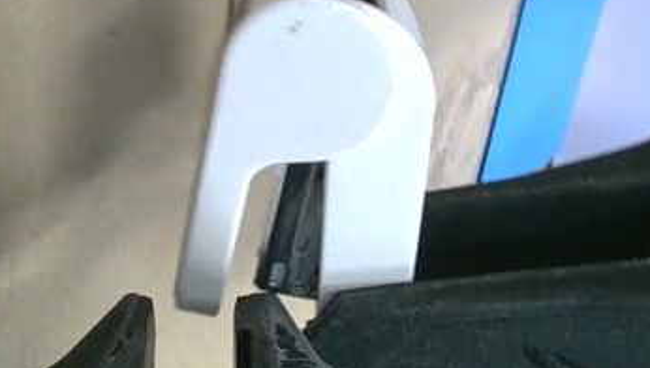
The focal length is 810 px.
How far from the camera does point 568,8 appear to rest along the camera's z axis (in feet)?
1.974

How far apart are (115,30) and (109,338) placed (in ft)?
0.233

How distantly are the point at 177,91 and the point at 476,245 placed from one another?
0.253 ft

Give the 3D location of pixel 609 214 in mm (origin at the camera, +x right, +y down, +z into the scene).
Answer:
(54, 6, 160)

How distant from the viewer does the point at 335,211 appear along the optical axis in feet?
0.404

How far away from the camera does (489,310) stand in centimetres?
13.1

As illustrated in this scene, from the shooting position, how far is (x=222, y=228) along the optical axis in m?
0.126

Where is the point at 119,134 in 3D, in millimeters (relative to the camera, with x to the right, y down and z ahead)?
(-45, -11, 172)

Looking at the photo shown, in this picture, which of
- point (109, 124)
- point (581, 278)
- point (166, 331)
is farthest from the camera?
point (166, 331)

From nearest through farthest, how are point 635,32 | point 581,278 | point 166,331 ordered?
point 581,278
point 166,331
point 635,32

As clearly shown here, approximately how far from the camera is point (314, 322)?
0.441 feet

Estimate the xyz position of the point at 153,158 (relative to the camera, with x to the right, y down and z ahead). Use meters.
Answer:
(-0.041, -0.006, 0.186)

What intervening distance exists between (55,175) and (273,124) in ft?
0.206

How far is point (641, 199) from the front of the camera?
15.9 cm

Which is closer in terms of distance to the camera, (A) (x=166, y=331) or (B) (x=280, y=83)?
(B) (x=280, y=83)

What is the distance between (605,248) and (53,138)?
0.110 metres

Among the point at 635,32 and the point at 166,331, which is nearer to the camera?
the point at 166,331

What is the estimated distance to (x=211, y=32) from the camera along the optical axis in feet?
0.633

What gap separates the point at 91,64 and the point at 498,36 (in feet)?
1.187

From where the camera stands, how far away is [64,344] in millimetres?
177

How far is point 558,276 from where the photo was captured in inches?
5.27

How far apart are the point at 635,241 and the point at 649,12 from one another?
65.1 cm
